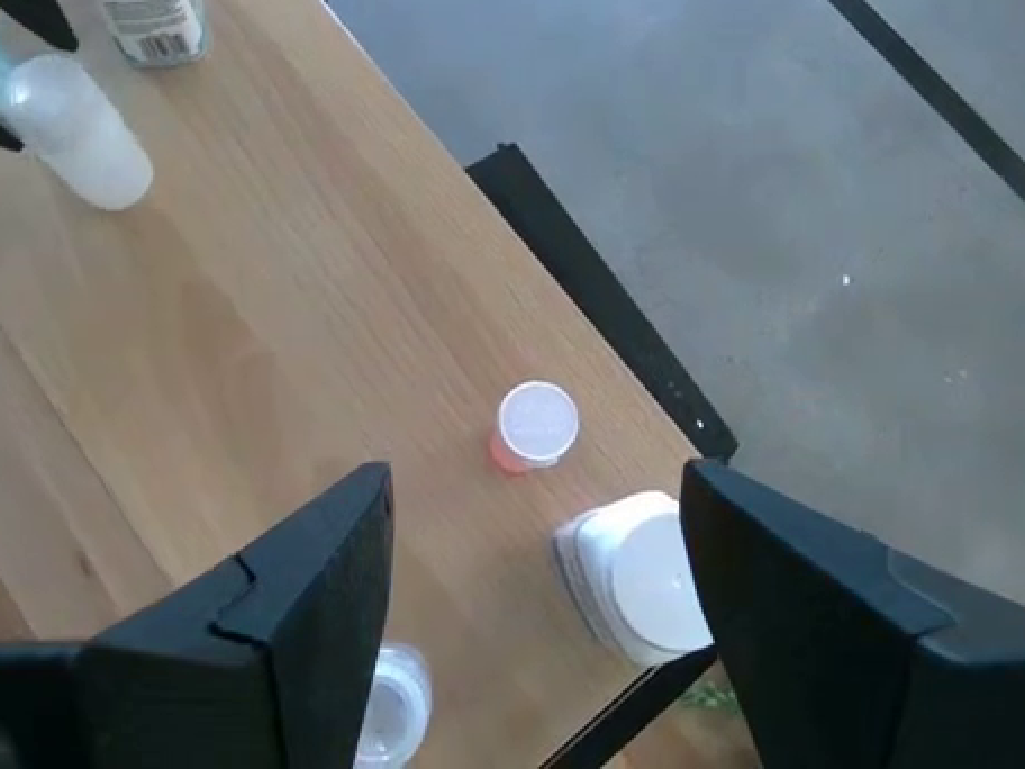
In the real world, the longest dimension of the white bottle seen at (64, 118) is about 67 millimeters.
